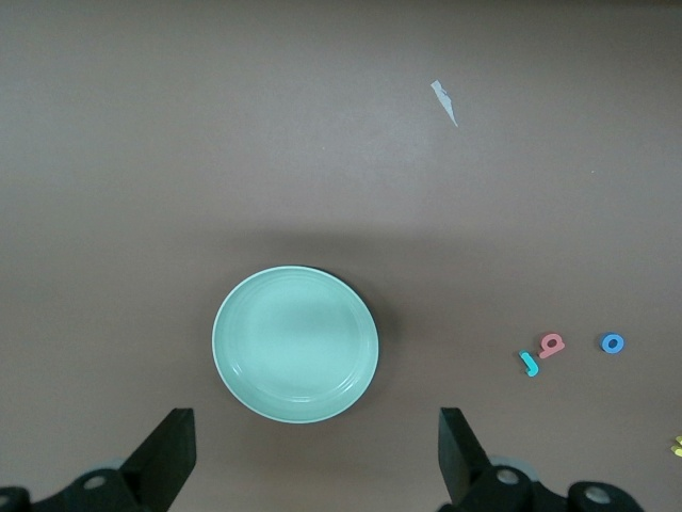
**How much reach is still needed along the approach axis to get level with the white paper scrap at (444, 100)? A rough figure will do.**
0.31 metres

**Left or right of the claw is the green plate at (295, 344)?**
left

**How far do I need to slide sideways to line up with the white paper scrap at (444, 100)? A rough figure will do.**
right 0.12 metres

**How far is the white paper scrap at (444, 100) displaced vertically from the end effector's aim, in the end effector frame? A rough figure will do.**
up 0.21 metres

**How far forward along the gripper's axis does the green plate at (295, 344) sit relative to the gripper's fingertips? A rough figure will do.**
0.34 metres

